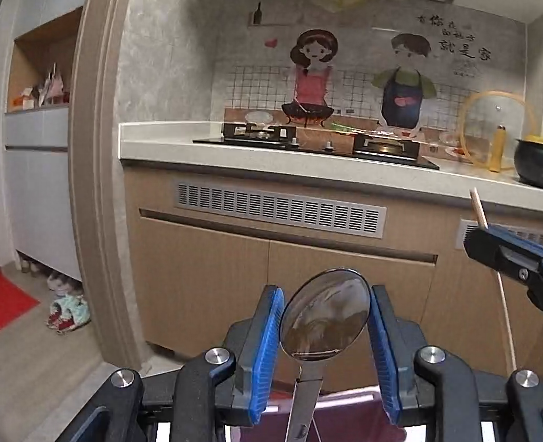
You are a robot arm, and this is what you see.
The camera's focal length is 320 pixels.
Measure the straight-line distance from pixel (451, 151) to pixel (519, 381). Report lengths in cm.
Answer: 130.8 centimeters.
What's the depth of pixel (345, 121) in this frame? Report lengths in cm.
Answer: 126.7 centimeters.
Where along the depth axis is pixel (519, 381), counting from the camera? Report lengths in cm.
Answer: 5.6 centimeters.
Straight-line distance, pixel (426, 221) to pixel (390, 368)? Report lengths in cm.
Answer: 73.9 centimeters.
